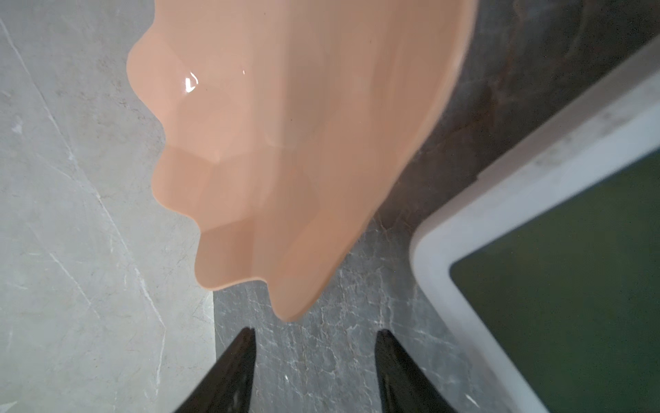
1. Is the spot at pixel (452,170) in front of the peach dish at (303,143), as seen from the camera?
Yep
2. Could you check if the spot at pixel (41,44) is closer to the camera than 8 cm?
Nope
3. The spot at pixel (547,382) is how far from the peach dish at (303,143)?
Just about 154 mm.
